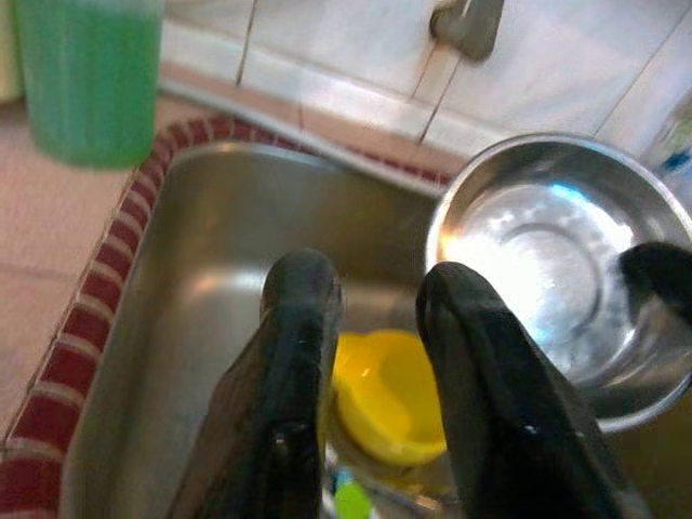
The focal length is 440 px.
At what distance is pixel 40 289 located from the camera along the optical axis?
0.555 feet

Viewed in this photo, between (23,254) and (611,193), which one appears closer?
(23,254)

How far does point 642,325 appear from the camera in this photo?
24.5 cm

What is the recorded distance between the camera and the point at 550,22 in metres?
0.393

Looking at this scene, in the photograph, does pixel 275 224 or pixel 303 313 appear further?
pixel 275 224

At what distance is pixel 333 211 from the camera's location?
0.381 metres

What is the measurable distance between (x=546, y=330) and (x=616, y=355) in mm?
40

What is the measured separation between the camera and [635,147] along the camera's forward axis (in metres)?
0.497

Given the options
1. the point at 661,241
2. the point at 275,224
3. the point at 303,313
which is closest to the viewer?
the point at 303,313

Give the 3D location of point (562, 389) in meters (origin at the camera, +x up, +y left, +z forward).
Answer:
(-0.019, -0.031, 0.063)

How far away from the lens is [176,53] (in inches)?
14.08

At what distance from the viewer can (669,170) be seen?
0.403m

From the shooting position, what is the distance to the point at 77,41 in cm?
18.9

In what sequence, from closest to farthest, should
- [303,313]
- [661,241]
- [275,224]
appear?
1. [303,313]
2. [661,241]
3. [275,224]

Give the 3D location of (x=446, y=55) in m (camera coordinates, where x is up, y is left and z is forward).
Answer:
(0.188, -0.089, 0.396)

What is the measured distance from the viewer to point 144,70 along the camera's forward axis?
8.50 inches

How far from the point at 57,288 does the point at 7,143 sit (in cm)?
10.3

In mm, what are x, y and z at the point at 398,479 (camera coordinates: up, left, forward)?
(-163, -37, 324)

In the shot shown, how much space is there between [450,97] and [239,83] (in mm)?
200

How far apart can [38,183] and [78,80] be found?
0.053 meters

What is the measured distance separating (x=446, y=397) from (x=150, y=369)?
0.853 feet

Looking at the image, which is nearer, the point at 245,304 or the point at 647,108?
the point at 245,304

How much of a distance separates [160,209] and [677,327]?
29.4 centimetres
